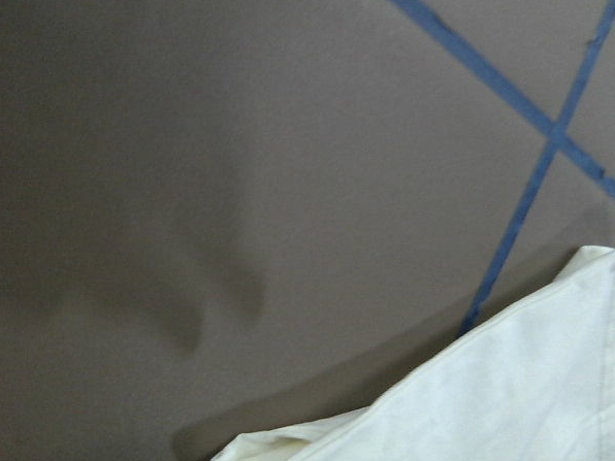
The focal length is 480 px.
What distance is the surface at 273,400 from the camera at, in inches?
8.3 inches
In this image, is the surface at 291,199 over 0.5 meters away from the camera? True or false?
false
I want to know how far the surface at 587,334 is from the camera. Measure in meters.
0.284 meters
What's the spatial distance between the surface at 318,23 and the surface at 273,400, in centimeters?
15.9 centimeters
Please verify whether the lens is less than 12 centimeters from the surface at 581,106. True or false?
false
